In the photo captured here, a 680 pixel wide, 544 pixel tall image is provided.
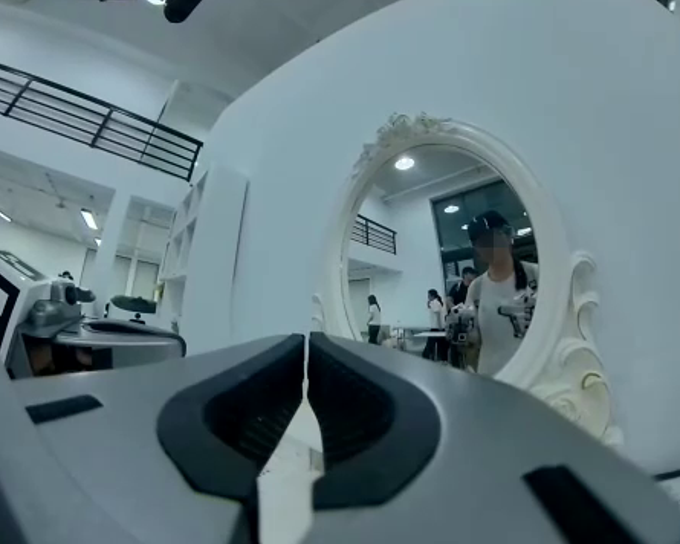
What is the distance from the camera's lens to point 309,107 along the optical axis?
90.9 cm

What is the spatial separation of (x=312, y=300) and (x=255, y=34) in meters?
4.79

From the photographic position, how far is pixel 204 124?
11.444ft

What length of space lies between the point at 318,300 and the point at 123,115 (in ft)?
13.48

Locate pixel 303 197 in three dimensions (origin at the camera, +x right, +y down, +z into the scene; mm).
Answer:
(-137, -278, 829)

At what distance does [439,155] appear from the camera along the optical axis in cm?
48.5

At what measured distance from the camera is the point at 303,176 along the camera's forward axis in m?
0.85

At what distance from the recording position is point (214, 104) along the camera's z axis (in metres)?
3.59

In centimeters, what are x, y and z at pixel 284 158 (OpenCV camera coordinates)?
(-25.5, -53.1, 97.2)

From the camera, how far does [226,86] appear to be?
336.1cm

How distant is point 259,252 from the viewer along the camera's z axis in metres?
0.99

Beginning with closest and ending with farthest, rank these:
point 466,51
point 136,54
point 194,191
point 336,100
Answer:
point 466,51
point 336,100
point 194,191
point 136,54

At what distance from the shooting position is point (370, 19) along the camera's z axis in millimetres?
706

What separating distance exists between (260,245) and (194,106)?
4.67 meters

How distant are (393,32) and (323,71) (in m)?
0.43

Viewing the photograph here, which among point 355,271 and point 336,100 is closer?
point 355,271

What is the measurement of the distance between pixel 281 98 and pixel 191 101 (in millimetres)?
4057

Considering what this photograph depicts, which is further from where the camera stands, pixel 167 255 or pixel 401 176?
pixel 167 255

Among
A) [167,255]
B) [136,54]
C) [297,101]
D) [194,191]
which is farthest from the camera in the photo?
[136,54]

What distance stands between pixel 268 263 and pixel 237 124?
5.345 ft

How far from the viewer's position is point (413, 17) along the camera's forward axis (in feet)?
1.79

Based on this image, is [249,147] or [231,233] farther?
[249,147]

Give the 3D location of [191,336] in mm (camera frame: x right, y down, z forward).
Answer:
(-677, 331, 964)
